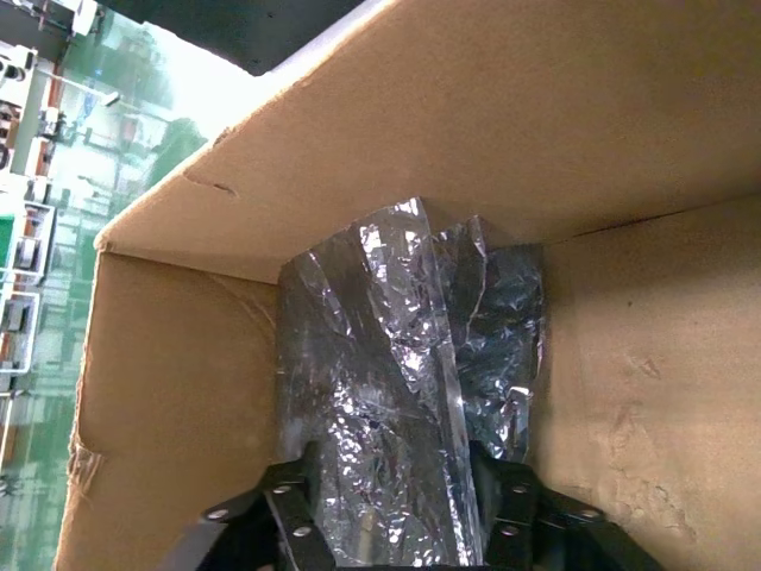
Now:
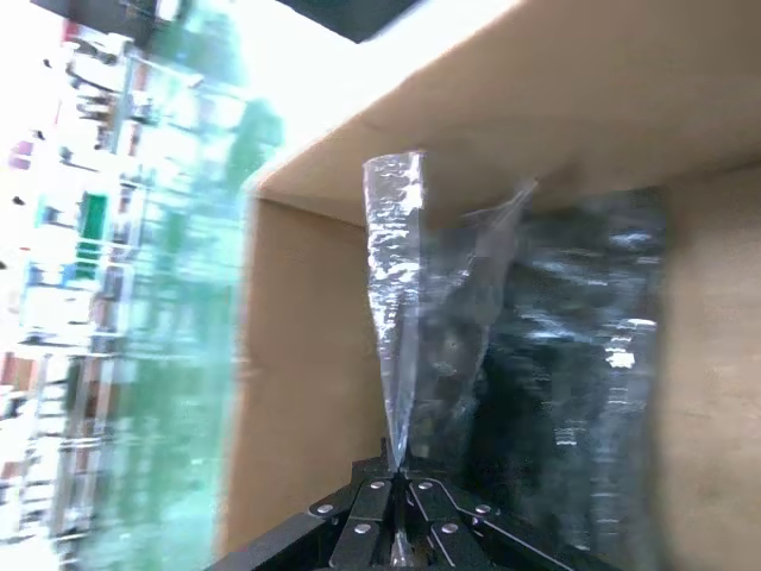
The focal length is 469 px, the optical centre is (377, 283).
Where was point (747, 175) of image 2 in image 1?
[620, 235]
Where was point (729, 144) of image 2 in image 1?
[598, 206]
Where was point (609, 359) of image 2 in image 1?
[499, 431]
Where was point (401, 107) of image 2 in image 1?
[232, 163]
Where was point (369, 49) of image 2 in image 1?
[267, 80]
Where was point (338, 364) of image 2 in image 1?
[205, 439]
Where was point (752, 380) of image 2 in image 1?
[631, 457]
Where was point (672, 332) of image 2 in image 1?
[555, 401]
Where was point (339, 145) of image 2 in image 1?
[177, 200]
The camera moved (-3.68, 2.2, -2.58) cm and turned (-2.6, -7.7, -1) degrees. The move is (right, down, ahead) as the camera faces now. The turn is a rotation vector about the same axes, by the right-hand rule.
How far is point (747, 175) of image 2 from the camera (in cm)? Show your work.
In image 1: (620, 235)
Lens distortion: small
Corrected for the turn = (620, 235) rotated by (2.6, 7.7, 1) degrees = (709, 214)
Disparity in y = 214 - 175 = 39 px
Pixels from centre = 214 - 283 = -69 px
Depth = (focal length · move down - pixels from centre · move ahead) / disparity = (469 · 2.2 - (-69) · (-2.58)) / 39 = (1031.8 - 178.02) / 39 = 853.78 / 39 = 21.9 cm
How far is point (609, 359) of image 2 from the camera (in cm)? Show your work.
In image 1: (499, 431)
Lens distortion: small
Corrected for the turn = (499, 431) rotated by (2.6, 7.7, 1) degrees = (564, 417)
Disparity in y = 417 - 359 = 58 px
Pixels from centre = 417 - 283 = 134 px
Depth = (focal length · move down - pixels from centre · move ahead) / disparity = (469 · 2.2 - 134 · (-2.58)) / 58 = (1031.8 - (-345.72)) / 58 = 1377.52 / 58 = 23.8 cm
